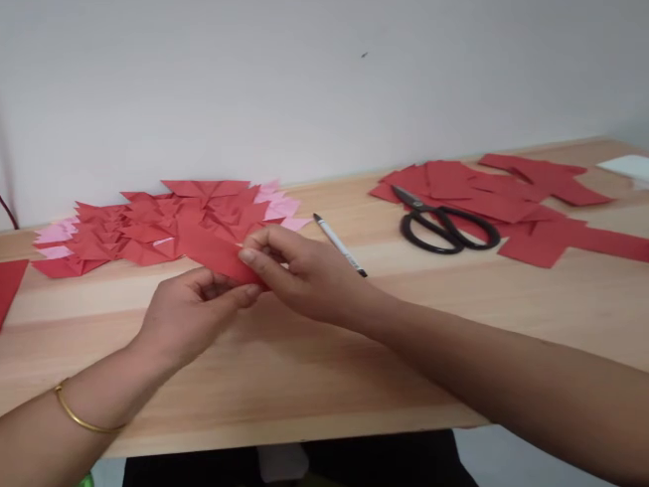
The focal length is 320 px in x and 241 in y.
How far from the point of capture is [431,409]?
0.304 meters

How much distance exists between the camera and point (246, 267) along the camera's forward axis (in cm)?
27.3

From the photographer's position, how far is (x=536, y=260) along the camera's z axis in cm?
44.7

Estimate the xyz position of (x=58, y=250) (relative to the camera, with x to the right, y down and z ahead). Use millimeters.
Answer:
(-337, 10, 328)

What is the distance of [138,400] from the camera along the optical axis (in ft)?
0.656

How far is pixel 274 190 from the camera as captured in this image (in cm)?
48.7

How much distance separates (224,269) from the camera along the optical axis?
26.6 centimetres

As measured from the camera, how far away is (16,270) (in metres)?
0.303

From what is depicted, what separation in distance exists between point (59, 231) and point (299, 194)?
0.356m

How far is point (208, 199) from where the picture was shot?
1.375ft

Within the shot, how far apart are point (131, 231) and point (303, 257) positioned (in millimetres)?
246

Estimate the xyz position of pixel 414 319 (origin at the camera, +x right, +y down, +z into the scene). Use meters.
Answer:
(0.057, 0.070, 0.267)

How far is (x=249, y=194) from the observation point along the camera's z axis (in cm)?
44.5

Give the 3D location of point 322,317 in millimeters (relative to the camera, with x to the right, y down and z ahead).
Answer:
(-1, 73, 258)

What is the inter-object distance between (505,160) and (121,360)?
0.596 m

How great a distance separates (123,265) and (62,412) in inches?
8.94

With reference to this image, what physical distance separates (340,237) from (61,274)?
36.2cm

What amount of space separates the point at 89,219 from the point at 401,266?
39.6cm
